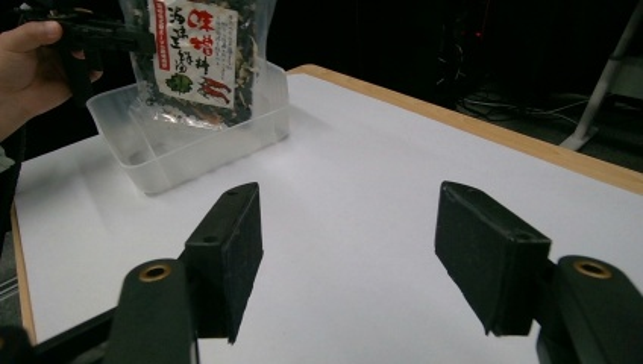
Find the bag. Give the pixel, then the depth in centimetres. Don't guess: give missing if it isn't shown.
199,58, 39 cm

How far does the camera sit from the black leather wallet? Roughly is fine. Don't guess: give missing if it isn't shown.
missing

